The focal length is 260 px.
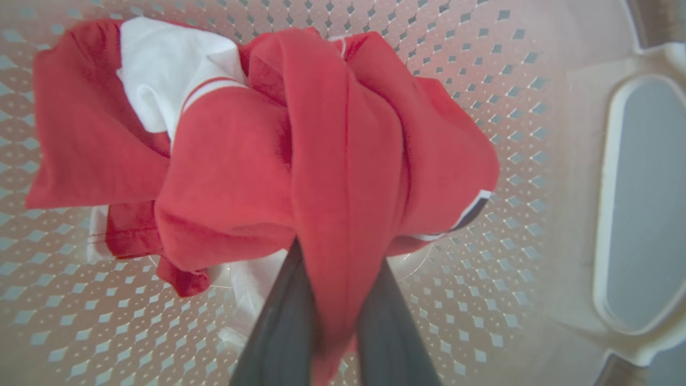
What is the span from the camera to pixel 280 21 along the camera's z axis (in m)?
0.168

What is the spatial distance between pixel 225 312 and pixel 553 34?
28.1 cm

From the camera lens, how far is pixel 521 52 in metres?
0.140

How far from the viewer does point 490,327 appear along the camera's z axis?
15.3 centimetres

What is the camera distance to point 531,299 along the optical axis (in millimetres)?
138

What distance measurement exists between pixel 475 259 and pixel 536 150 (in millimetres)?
84

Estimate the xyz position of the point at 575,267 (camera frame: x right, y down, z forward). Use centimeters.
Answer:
(11.2, 3.9, 12.2)

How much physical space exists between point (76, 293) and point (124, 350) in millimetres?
45

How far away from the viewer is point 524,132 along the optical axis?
0.152m

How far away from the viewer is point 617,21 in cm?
9.9

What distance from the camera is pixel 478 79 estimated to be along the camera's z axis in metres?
0.176

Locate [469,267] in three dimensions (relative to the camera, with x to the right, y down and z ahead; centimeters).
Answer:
(9.2, 5.9, 18.9)

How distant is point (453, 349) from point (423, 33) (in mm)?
199

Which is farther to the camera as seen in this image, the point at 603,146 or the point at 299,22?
the point at 299,22

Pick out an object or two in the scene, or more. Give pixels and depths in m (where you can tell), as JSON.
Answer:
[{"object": "perforated basket wall", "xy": [482, 80], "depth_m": 0.174}, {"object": "red clothes", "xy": [231, 171]}]

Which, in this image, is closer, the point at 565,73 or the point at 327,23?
the point at 565,73

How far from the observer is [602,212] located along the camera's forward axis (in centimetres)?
11.5

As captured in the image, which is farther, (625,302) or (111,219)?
(111,219)
